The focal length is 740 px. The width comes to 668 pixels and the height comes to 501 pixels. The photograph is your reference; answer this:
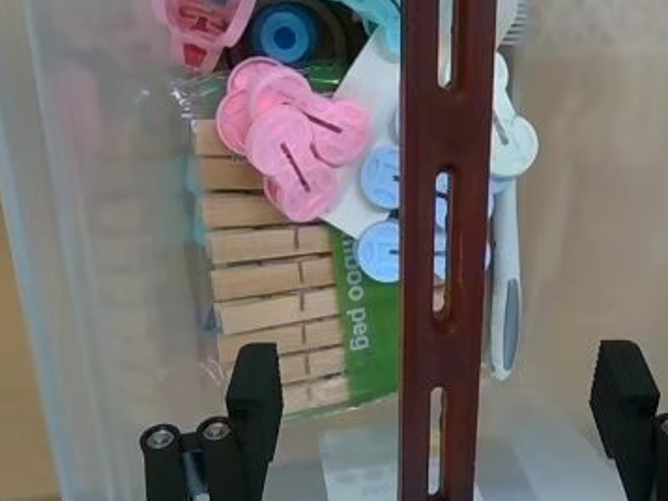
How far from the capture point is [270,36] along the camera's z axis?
0.914 ft

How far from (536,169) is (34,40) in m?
0.234

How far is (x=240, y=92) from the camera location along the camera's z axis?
0.884 ft

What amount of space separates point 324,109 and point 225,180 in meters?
0.049

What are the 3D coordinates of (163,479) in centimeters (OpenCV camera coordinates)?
(-3.4, 4.6, 14.7)

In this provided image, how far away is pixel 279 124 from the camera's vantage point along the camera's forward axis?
0.257 meters

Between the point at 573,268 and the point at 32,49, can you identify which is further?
the point at 573,268

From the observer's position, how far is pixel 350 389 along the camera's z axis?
13.02 inches

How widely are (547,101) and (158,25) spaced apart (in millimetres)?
167

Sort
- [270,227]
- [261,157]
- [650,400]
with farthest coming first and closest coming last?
[270,227] → [261,157] → [650,400]

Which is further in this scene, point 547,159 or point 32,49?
point 547,159

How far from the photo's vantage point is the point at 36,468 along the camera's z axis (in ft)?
1.196

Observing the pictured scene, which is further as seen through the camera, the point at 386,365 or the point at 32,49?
the point at 386,365

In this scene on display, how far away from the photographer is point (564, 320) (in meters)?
0.363

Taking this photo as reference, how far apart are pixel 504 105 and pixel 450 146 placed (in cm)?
13.6

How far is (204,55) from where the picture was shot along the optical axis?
0.286m

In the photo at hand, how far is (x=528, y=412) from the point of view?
358 mm

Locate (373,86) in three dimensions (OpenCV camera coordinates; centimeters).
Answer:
(1.5, -6.1, 28.0)

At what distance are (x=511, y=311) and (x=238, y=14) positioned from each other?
17.8 centimetres

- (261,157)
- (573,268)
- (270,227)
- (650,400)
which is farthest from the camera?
(573,268)

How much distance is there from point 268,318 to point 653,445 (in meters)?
0.191

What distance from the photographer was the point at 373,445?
12.93 inches

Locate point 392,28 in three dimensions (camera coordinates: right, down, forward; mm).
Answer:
(21, -80, 269)
